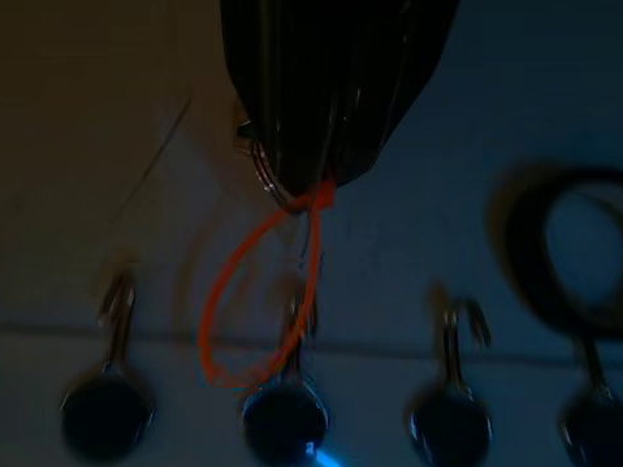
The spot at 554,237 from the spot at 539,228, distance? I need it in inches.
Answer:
0.4
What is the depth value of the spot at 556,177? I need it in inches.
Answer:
5.9
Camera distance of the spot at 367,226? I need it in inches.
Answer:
5.6
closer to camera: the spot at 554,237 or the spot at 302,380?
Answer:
spot at 302,380
